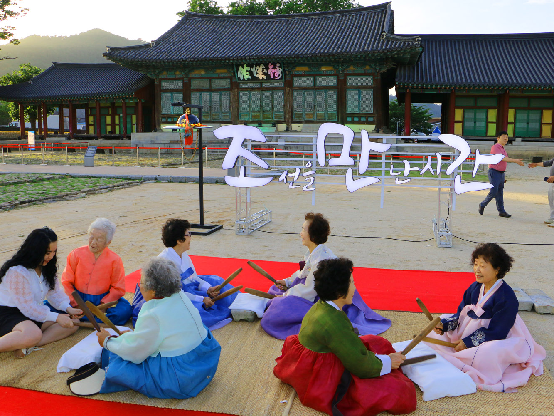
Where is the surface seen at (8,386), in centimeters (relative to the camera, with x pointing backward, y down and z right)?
(-290, 115, -172)

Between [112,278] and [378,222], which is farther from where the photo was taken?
[378,222]

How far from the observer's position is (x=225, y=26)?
25.3 m

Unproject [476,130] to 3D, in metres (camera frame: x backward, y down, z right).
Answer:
(-21.98, -3.80, 9.79)

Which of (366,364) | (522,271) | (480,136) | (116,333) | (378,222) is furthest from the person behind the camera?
(480,136)

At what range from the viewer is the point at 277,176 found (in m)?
7.23

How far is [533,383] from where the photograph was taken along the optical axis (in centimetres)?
288

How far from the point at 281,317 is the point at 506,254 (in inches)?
68.4

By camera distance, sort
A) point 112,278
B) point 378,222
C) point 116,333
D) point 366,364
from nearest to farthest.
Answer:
point 366,364
point 116,333
point 112,278
point 378,222

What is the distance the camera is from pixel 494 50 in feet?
73.9

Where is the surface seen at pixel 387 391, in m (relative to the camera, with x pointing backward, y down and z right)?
(-2.58, 1.05, 0.64)

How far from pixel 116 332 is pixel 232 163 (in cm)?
361

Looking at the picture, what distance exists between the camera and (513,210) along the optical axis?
9.63 m

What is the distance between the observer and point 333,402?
2.60 m

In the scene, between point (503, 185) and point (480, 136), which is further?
point (480, 136)

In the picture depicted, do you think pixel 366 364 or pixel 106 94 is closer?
pixel 366 364

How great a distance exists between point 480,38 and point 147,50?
17395 mm

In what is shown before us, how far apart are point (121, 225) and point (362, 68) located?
1633 cm

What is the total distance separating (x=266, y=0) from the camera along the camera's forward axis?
35.4 m

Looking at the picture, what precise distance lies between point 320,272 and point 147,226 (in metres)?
5.85

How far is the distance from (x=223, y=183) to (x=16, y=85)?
20860 mm

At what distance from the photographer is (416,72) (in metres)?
20.9

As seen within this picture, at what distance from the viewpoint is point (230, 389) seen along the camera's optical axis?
2.88 m
